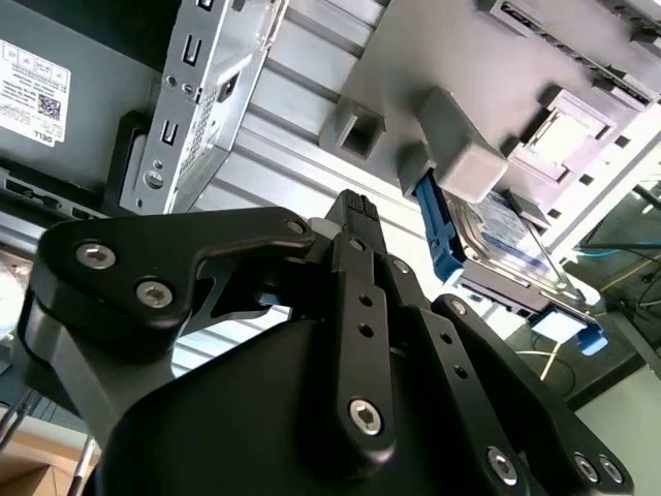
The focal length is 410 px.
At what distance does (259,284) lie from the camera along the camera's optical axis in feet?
0.357

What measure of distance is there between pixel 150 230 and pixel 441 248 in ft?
0.621

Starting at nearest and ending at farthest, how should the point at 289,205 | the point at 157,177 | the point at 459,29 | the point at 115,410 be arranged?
the point at 115,410 < the point at 157,177 < the point at 459,29 < the point at 289,205

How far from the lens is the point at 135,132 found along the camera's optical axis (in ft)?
0.611

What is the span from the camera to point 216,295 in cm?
9.9

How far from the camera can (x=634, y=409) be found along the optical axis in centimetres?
154.3

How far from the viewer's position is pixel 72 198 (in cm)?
21.1

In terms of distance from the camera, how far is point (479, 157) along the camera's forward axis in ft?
0.688

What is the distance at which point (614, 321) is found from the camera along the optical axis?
58.67 inches

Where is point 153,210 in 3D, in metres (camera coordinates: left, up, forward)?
(0.089, 0.018, 0.206)

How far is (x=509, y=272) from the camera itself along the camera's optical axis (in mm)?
241

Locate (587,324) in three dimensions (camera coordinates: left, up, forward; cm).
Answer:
(-16.0, -4.9, 25.1)

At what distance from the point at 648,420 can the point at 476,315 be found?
188.0cm

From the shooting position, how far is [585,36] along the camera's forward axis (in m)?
0.296

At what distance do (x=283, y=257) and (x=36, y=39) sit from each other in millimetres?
165

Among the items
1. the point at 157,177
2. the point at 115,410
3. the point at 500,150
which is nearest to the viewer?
the point at 115,410

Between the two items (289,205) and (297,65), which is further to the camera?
(289,205)

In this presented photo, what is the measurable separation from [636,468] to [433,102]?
5.940ft

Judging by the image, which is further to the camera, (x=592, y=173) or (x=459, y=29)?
(x=592, y=173)

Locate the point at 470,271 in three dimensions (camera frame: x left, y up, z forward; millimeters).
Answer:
(-82, -15, 236)

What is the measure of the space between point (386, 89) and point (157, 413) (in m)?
0.317

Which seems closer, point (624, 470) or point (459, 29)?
point (624, 470)

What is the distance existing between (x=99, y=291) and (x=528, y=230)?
0.318 metres
